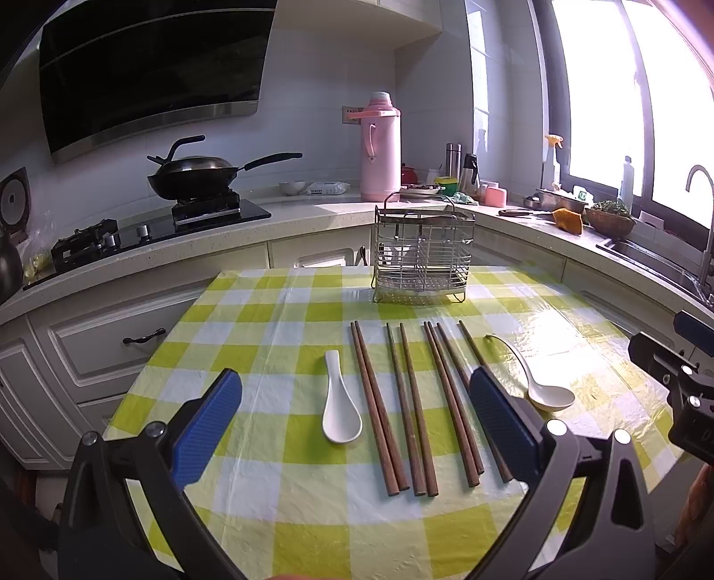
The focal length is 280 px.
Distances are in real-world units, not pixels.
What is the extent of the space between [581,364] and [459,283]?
24.7 centimetres

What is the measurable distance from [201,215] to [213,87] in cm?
51.6

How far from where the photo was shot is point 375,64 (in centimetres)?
104.5

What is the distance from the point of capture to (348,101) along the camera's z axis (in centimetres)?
108.8

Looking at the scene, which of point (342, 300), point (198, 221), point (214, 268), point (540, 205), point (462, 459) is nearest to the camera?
point (462, 459)

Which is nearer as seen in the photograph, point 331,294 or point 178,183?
point 331,294

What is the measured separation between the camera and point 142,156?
0.75 meters

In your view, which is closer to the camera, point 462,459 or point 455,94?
point 462,459

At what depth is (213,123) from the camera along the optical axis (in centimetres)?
85.3

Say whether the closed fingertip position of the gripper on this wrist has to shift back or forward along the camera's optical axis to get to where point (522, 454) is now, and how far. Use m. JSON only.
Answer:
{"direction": "back", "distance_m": 0.066}

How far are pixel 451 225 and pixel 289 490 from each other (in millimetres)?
387

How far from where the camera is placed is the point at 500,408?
0.08 metres

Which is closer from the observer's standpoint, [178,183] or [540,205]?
[178,183]

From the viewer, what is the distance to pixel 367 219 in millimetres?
714

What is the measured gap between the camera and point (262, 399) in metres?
0.27

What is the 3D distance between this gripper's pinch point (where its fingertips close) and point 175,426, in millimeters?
86

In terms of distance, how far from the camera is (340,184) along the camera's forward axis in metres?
1.02

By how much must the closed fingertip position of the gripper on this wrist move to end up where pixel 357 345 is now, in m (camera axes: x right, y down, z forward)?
(0.003, 0.032, 0.217)

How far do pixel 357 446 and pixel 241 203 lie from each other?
0.92 m

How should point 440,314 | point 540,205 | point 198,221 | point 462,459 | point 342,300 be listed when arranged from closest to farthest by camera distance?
point 462,459 → point 440,314 → point 342,300 → point 198,221 → point 540,205

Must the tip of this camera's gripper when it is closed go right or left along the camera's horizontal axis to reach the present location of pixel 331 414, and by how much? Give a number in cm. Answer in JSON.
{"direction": "left", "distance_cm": 2.3}

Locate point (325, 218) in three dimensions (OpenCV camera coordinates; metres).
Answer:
(-0.073, -0.182, 0.652)

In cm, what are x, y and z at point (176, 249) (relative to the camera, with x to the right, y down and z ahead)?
(-38.4, -9.5, 49.4)

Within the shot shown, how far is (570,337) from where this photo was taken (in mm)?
347

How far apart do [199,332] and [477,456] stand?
1.321 ft

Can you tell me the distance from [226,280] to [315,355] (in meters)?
0.33

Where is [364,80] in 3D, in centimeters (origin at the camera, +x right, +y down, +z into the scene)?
(4.5, -106.2, 106.7)
